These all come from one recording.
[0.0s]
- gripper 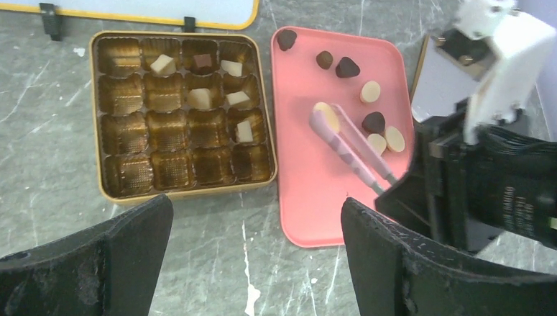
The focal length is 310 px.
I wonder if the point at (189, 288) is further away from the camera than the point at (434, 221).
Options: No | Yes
Yes
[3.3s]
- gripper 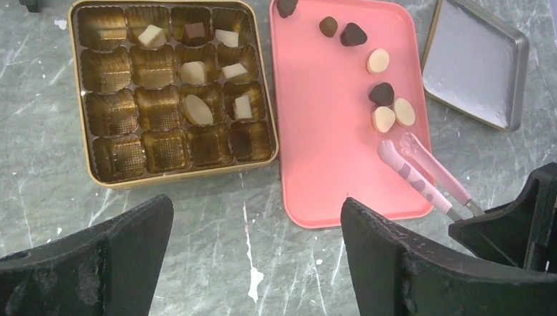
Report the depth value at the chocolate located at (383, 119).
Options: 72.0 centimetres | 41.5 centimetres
41.5 centimetres
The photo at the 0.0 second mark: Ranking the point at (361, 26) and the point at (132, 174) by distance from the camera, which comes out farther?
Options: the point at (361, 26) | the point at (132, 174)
the point at (361, 26)
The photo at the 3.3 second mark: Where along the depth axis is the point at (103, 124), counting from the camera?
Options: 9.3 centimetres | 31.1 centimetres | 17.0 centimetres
31.1 centimetres
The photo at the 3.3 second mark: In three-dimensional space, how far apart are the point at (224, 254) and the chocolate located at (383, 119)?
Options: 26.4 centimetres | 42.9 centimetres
26.4 centimetres
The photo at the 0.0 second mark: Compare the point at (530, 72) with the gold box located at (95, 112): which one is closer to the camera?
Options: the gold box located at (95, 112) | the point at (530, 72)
the point at (530, 72)
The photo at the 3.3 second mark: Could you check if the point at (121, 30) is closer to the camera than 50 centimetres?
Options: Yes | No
Yes
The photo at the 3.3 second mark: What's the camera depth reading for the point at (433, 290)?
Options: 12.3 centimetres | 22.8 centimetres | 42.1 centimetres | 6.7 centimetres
6.7 centimetres
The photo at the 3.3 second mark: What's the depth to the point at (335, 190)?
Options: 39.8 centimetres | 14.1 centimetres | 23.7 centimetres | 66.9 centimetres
39.8 centimetres
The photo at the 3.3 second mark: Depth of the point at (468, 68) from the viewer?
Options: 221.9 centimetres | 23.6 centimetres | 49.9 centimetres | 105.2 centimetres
49.9 centimetres
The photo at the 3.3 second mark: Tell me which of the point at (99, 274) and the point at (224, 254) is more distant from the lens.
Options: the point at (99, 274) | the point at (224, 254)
the point at (224, 254)
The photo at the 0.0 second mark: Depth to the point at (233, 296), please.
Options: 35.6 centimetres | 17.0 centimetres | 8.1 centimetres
35.6 centimetres
